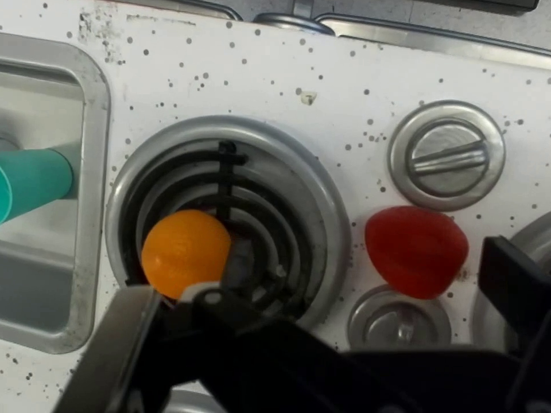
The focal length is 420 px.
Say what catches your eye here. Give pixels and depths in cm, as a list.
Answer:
- white speckled stove (354, 109): 21.6 cm
- burner (335, 230): 22.1 cm

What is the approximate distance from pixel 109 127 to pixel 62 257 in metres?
0.142

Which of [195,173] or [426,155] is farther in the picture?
[195,173]

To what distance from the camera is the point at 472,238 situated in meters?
0.214

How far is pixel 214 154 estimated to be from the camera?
0.228 m

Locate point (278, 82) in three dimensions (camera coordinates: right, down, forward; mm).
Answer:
(2, -66, 222)

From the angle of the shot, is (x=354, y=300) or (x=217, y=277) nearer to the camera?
(x=217, y=277)

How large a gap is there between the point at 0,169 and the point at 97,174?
68 millimetres

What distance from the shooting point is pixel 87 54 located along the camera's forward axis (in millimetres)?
240

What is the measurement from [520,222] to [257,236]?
5.35 inches

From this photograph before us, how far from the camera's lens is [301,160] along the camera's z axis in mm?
219

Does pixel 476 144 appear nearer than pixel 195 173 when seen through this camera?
Yes

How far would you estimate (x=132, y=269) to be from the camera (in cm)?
25.1

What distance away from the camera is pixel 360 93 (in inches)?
8.40

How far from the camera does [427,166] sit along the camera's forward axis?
20.7cm

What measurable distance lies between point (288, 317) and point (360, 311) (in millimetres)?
40

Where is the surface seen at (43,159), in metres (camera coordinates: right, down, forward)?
(-0.164, -0.033, 0.308)

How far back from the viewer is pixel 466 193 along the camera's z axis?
0.204 m
